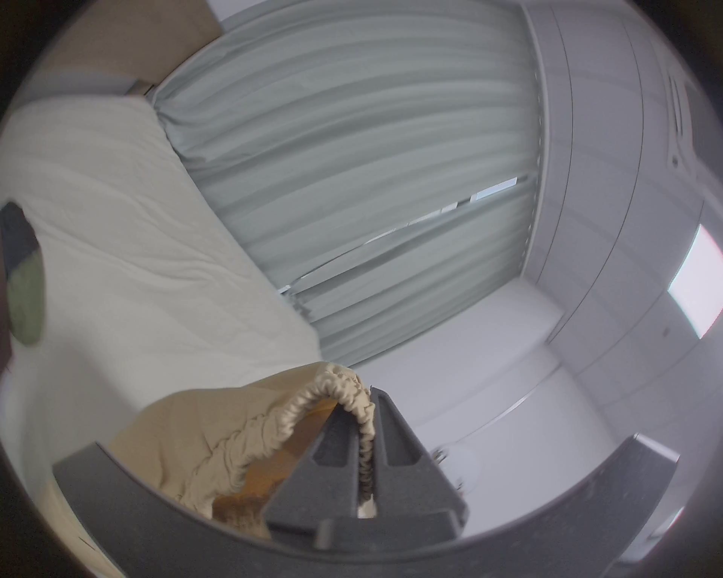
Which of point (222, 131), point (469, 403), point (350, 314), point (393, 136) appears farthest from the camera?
point (469, 403)

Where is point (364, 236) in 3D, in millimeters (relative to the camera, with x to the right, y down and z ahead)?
(20, -349, 1254)

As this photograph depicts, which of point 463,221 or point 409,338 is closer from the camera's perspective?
point 463,221

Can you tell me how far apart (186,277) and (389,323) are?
5.366 feet

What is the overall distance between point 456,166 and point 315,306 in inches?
56.48

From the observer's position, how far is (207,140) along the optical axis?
2.073 feet

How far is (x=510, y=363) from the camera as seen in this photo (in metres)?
1.79

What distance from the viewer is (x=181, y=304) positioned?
46.1 cm

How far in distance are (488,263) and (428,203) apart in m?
1.11

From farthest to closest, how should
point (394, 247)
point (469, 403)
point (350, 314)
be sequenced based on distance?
point (469, 403), point (350, 314), point (394, 247)

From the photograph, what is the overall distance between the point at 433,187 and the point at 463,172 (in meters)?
0.27

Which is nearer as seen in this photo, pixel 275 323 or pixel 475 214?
pixel 275 323

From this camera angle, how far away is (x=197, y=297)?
0.54 meters

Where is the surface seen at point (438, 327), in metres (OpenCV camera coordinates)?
(0.909, 0.444, 2.189)

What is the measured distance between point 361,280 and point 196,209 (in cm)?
110.9

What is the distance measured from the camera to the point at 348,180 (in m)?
1.00

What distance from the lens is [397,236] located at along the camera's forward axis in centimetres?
132.3

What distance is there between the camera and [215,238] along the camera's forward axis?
2.578ft

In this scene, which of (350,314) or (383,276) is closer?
(383,276)

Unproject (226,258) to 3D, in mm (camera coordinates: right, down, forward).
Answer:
(-648, -149, 817)

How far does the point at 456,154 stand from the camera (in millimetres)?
1048

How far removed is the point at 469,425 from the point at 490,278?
1810mm

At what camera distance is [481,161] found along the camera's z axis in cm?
111.8
